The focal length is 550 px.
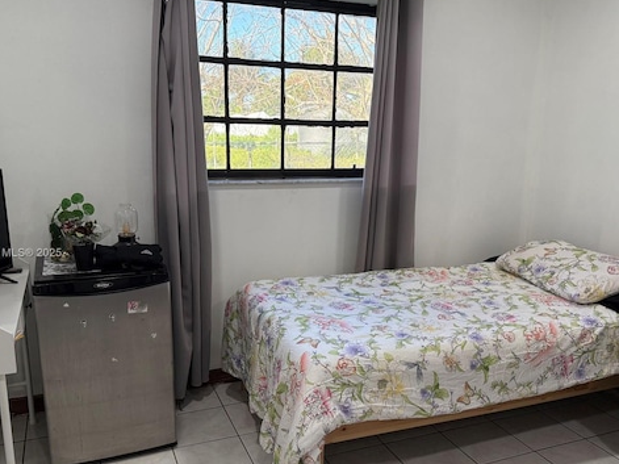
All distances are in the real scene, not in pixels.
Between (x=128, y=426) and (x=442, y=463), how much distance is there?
1419 millimetres

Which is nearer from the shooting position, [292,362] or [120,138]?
[292,362]

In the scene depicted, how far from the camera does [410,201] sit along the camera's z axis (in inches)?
127

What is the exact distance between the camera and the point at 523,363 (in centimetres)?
239

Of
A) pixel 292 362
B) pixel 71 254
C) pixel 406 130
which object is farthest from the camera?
pixel 406 130

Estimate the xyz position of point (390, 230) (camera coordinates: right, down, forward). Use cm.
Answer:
(49, -1, 332)

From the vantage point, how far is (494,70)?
352 cm

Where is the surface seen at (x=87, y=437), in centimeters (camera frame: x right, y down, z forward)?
(-96, 88, 236)

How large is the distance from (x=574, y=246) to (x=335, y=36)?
1.87 metres

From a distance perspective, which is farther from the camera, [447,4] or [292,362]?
[447,4]

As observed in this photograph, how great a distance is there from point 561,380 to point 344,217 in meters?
1.46

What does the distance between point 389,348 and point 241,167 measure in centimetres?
146

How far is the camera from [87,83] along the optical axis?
2724 mm

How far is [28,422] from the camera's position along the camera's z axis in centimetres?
273

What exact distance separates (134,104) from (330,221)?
1248 mm

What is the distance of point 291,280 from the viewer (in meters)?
3.02

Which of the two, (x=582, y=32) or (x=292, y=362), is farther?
(x=582, y=32)

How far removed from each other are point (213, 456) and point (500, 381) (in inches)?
51.9

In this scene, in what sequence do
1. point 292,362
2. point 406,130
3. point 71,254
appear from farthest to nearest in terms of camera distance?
1. point 406,130
2. point 71,254
3. point 292,362

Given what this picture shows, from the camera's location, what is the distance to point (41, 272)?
2.41 metres

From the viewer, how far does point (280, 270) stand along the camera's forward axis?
3.23 m

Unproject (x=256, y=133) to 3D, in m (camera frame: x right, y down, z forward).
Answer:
(-0.30, -0.56, 3.16)

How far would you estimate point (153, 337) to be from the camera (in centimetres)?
239
